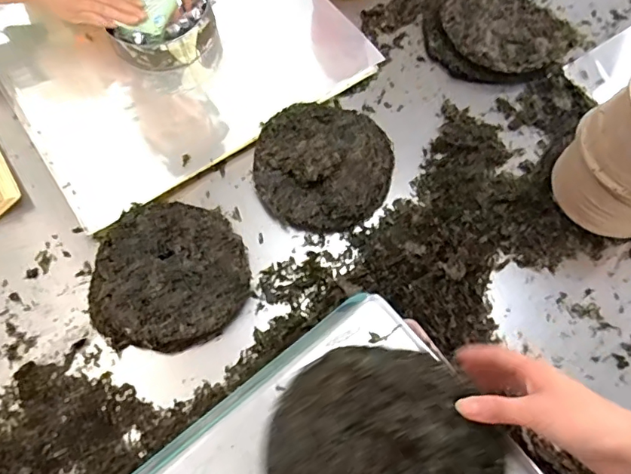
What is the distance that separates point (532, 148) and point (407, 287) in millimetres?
299

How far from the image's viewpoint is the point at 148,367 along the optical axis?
615 millimetres

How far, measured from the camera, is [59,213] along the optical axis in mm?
702

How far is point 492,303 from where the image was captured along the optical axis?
24.90 inches

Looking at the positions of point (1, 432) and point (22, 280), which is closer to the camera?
point (1, 432)

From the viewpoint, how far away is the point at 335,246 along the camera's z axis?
67.3 centimetres

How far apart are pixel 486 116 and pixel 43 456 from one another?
75.3 cm

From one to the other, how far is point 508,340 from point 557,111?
363 millimetres

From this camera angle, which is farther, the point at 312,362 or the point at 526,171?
the point at 526,171

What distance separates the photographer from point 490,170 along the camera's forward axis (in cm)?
71.0

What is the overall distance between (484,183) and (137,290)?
0.498 m

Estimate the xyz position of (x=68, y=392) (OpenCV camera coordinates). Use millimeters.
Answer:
(-305, 192, 601)

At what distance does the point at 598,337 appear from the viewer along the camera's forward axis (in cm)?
62.0

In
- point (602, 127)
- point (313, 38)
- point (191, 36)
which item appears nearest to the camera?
point (602, 127)

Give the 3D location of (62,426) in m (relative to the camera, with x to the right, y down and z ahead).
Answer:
(-0.303, 0.227, 0.585)

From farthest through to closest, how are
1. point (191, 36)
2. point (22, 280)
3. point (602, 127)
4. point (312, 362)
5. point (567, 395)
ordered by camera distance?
1. point (191, 36)
2. point (22, 280)
3. point (602, 127)
4. point (312, 362)
5. point (567, 395)

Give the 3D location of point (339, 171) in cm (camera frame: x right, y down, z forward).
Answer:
(3.4, -9.2, 68.7)

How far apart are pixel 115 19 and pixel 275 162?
1.070ft

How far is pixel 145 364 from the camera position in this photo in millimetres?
618

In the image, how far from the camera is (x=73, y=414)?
1.931 feet

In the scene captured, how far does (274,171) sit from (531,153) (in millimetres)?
382

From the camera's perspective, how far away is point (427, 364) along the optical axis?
433 mm

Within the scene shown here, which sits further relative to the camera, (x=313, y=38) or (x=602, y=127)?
(x=313, y=38)
